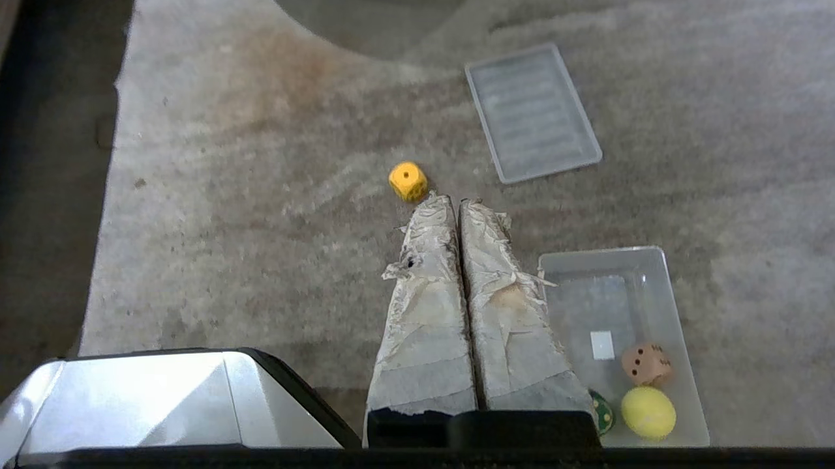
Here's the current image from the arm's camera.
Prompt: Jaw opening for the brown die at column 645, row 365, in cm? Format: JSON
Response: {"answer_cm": 6}

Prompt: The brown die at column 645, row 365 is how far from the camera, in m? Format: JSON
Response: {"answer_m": 0.57}

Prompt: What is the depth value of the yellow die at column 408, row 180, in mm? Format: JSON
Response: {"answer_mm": 711}

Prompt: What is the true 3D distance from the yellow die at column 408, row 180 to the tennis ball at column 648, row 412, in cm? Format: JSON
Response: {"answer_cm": 49}

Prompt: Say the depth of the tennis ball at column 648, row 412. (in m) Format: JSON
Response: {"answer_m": 0.55}

